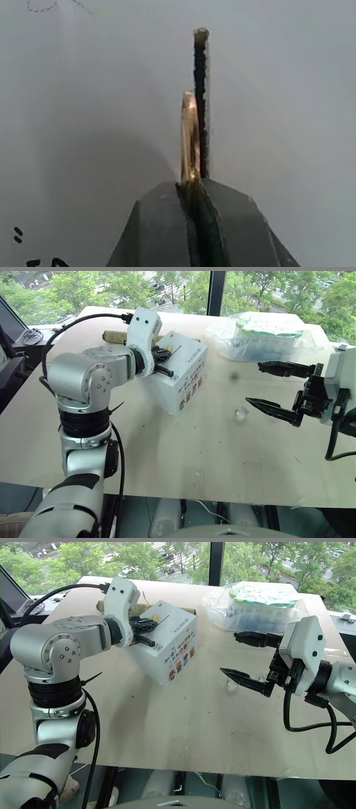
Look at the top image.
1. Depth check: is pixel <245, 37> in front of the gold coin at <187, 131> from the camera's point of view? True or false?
false
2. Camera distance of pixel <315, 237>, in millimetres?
Roughly 119 millimetres.
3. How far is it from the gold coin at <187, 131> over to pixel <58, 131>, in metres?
About 0.031 metres apart.
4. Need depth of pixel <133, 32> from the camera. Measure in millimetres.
142 millimetres.
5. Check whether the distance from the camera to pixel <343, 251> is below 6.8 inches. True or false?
true
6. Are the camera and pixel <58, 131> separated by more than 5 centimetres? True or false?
true
